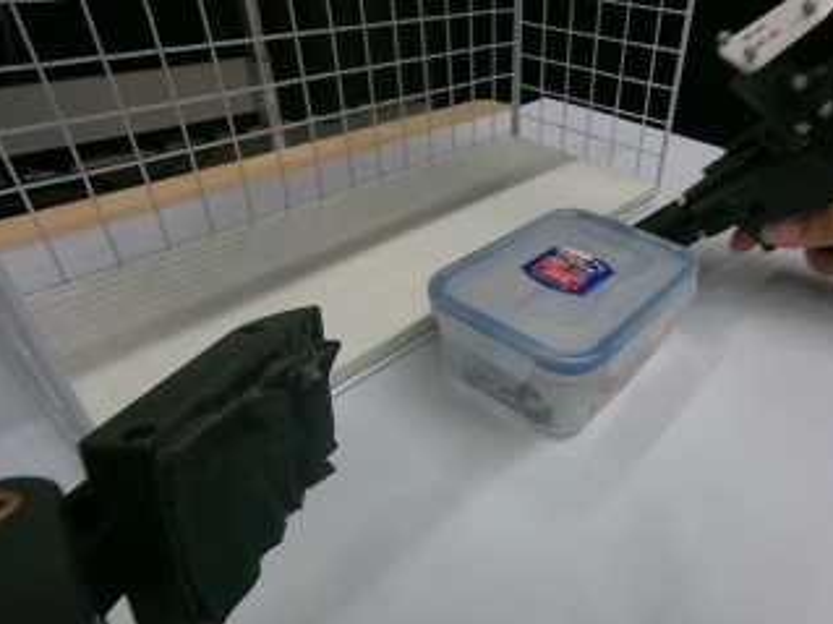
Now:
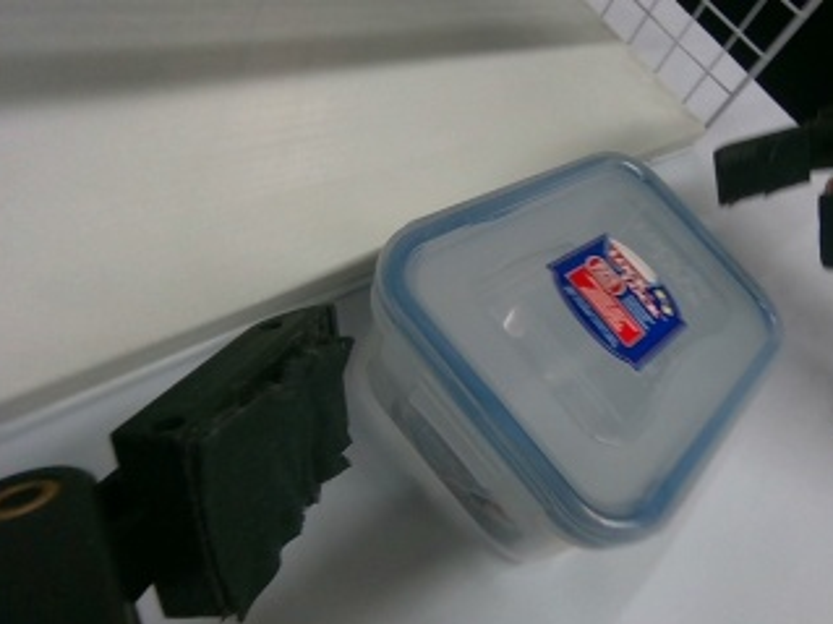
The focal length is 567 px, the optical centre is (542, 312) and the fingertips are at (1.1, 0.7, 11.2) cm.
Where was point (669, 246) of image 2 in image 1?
[601, 241]
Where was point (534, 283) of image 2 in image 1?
[513, 275]
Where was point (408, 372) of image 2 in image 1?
[457, 334]
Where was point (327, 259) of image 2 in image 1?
[415, 317]
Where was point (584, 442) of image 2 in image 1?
[553, 330]
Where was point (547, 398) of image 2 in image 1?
[528, 318]
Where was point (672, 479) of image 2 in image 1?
[614, 335]
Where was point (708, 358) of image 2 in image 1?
[636, 284]
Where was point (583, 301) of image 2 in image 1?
[544, 276]
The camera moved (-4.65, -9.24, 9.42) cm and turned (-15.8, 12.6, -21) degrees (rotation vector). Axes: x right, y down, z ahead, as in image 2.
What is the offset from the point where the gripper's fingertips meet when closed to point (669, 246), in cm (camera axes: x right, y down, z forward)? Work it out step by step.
Same point in image 1: (601, 241)
Lens distortion: small
Corrected for the turn = (601, 241) rotated by (15.8, -12.6, 21) degrees = (531, 81)
Parallax in y = 81 - 246 = -165 px
Pixels from centre = 81 - 312 = -231 px
Depth = (focal length * move down - pixels from centre * move ahead) / parallax = (567 * (-9.24) - (-231) * 9.42) / (-165) = (-5239.08 - (-2176.02)) / (-165) = -3063.06 / (-165) = 18.6 cm
Right of the camera = (x - centre x) * depth / focal length = (669 - 542) * 18.6 / 567 = 4.2 cm
Down from the camera = (y - centre y) * depth / focal length = (246 - 312) * 18.6 / 567 = -2.2 cm
From the fingertips = (right, down, depth) - fingertips = (4.2, -2.2, 18.6) - (1.1, 0.7, 11.2) = (3.1, -2.9, 7.4) cm
Would closing now pinch that exact spot? no
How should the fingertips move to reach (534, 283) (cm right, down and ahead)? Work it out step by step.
Same point in image 1: (513, 275)
Lens distortion: small
Corrected for the turn = (513, 275) rotated by (15.8, -12.6, 21) degrees = (428, 77)
Parallax in y = 77 - 283 = -206 px
Pixels from centre = 77 - 312 = -235 px
Depth = (focal length * move down - pixels from centre * move ahead) / parallax = (567 * (-9.24) - (-235) * 9.42) / (-206) = (-5239.08 - (-2213.7)) / (-206) = -3025.38 / (-206) = 14.7 cm
Right of the camera = (x - centre x) * depth / focal length = (534 - 542) * 14.7 / 567 = -0.2 cm
Down from the camera = (y - centre y) * depth / focal length = (283 - 312) * 14.7 / 567 = -0.8 cm
From the fingertips = (right, down, depth) - fingertips = (-0.2, -0.8, 14.7) - (1.1, 0.7, 11.2) = (-1.3, -1.5, 3.5) cm
Would closing now pinch that exact spot? no
